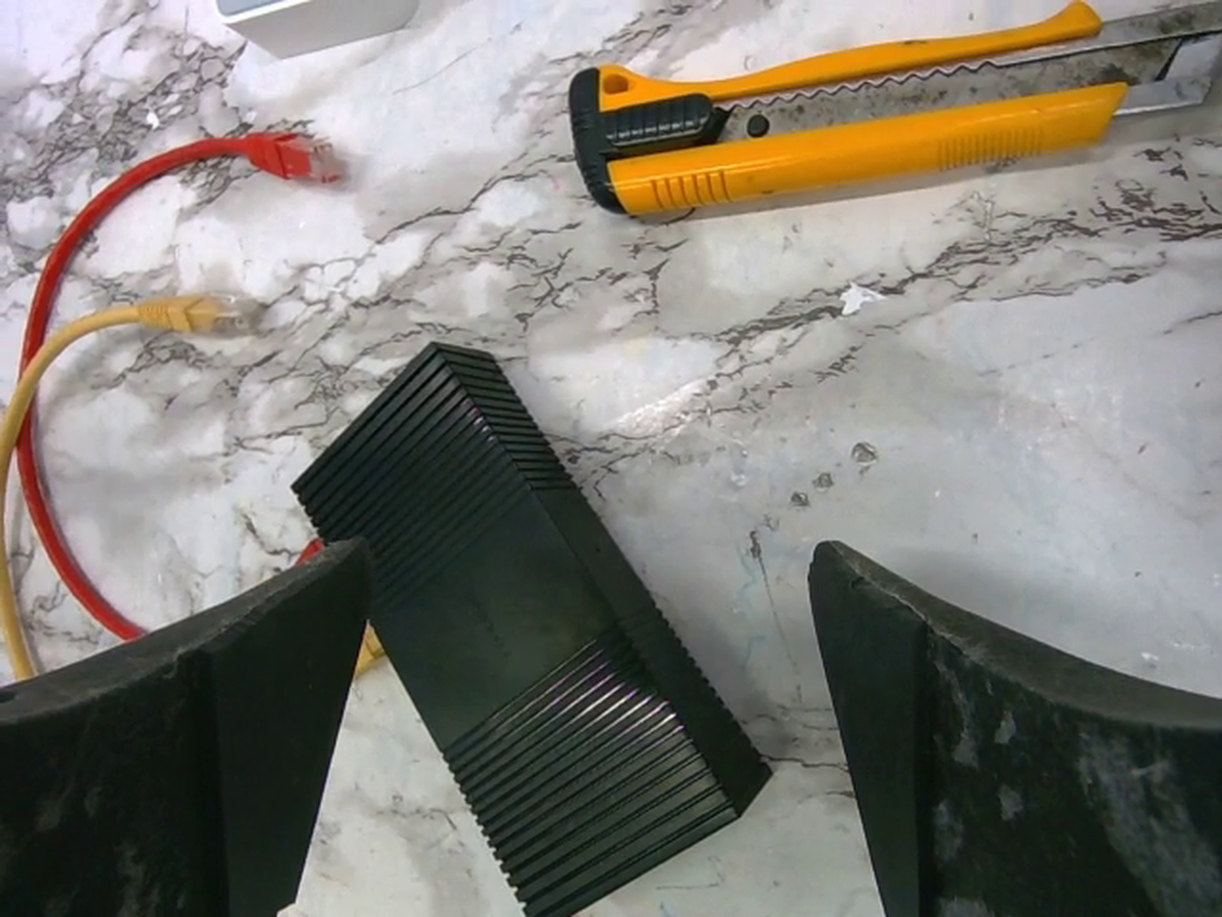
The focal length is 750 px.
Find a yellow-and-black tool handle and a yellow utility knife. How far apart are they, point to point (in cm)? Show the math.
Yellow-and-black tool handle: pixel (652, 157), depth ≈ 18.7 cm
Yellow utility knife: pixel (999, 96), depth ≈ 15.8 cm
Gap in the image plane ≈ 7.3 cm
Depth gap = 18.7 - 15.8 = 2.9 cm
Straight-line distance = sqrt(gap in the image plane^2 + depth gap^2) = sqrt(7.3^2 + 2.9^2) = 7.9 cm
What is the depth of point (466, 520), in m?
0.196
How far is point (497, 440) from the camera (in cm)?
19.2
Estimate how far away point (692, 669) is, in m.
0.189
